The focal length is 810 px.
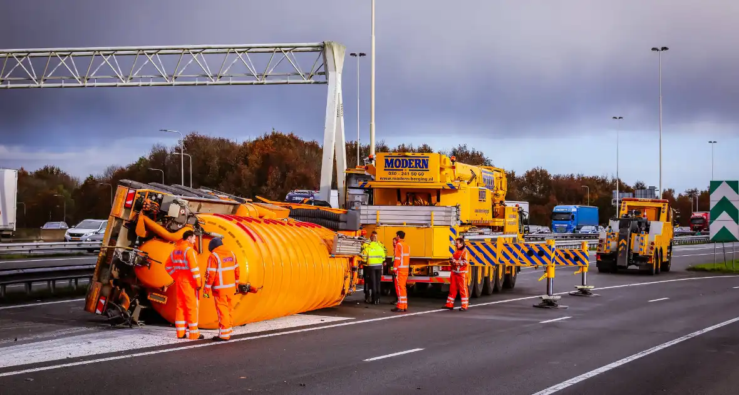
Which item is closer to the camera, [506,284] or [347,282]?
[347,282]

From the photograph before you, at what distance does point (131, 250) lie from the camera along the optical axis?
1348 centimetres

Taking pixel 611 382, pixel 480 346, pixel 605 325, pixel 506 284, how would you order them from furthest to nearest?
pixel 506 284 > pixel 605 325 > pixel 480 346 > pixel 611 382

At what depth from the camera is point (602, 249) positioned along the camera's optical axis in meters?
32.5

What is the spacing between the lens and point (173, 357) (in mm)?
10758

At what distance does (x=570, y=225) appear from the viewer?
73.9 meters

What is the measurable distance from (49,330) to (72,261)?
1804cm

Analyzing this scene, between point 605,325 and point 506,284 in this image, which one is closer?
point 605,325

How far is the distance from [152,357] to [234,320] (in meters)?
2.81

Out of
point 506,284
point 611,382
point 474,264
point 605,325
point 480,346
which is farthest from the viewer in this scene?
point 506,284

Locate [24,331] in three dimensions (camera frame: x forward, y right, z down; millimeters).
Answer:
(13211, -5655, 2203)

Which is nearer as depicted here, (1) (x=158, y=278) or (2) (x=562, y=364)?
(2) (x=562, y=364)

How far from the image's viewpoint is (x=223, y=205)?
50.8 feet

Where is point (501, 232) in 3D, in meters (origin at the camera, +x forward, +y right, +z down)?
(24.73, 4.05, 1.07)

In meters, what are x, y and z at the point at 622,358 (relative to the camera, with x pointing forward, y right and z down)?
(11.38, 3.57, 2.28)

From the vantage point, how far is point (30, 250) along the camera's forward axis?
31.8 metres

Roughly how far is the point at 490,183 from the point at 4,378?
57.1 feet

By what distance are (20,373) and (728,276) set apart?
94.2 ft

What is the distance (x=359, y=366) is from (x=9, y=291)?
42.9 ft

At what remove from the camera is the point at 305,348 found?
1178 centimetres

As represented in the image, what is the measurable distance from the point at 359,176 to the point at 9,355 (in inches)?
467

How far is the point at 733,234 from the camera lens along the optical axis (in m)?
32.1

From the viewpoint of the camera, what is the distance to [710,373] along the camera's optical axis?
1036 centimetres
